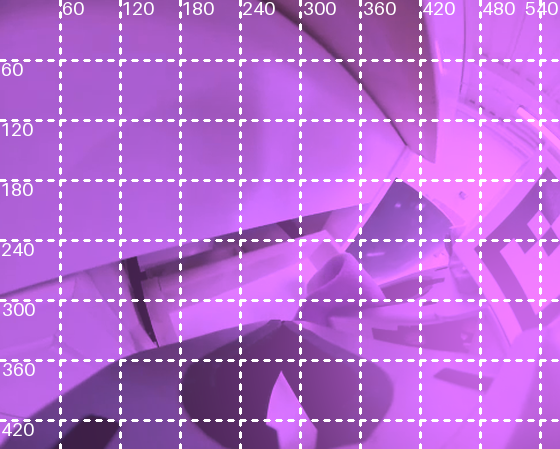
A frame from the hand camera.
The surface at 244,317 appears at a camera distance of 18.6 cm.
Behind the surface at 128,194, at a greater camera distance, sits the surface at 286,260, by 19.8 cm.
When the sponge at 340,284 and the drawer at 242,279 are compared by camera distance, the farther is the drawer.
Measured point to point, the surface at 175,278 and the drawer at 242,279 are 8.3 cm apart.
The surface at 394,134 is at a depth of 14.4 cm.
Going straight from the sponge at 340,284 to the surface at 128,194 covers 15.0 cm.
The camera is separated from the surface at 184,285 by 13.3 cm.
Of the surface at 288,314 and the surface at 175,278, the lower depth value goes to the surface at 175,278.
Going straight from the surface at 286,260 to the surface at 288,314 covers 7.6 cm.
